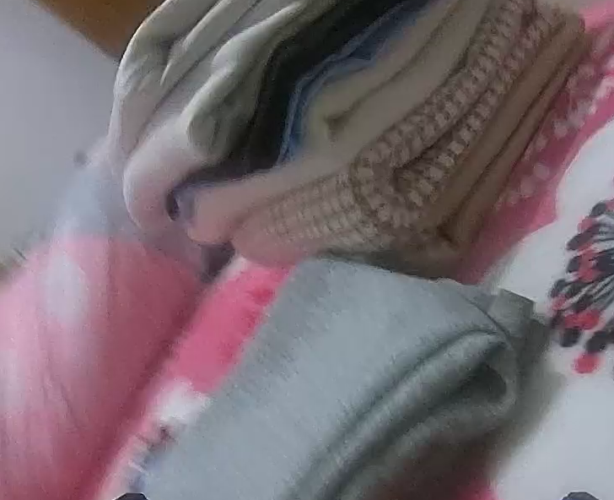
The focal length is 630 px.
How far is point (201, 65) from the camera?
13.31 inches

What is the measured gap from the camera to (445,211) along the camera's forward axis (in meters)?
0.38

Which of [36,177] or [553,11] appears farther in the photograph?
[36,177]

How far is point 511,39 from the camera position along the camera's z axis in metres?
0.40

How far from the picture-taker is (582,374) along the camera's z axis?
0.781ft

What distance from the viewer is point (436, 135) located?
0.38 meters

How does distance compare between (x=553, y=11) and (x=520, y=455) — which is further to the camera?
(x=553, y=11)

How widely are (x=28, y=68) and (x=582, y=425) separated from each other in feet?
9.00

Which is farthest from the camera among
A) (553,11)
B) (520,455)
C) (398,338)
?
(553,11)

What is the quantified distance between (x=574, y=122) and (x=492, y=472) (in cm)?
24.9

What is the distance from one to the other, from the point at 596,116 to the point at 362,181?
158mm

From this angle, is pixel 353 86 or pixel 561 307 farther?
pixel 353 86

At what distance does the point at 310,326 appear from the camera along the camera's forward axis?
0.39 m

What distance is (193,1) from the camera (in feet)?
1.12

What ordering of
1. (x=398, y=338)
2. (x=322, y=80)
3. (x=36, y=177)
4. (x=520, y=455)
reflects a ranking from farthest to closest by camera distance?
1. (x=36, y=177)
2. (x=322, y=80)
3. (x=398, y=338)
4. (x=520, y=455)

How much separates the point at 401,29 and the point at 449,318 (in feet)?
0.65

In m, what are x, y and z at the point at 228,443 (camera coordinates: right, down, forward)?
(-0.048, 0.114, 0.364)

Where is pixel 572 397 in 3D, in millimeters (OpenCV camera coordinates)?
(107, 57, 235)

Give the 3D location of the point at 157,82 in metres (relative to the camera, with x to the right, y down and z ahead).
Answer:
(-0.081, -0.092, 0.329)

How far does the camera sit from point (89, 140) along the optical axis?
257.6cm

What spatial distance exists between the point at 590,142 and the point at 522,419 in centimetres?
19.2

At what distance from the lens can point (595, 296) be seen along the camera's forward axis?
0.850 ft

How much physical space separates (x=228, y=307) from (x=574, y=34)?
1.814 feet
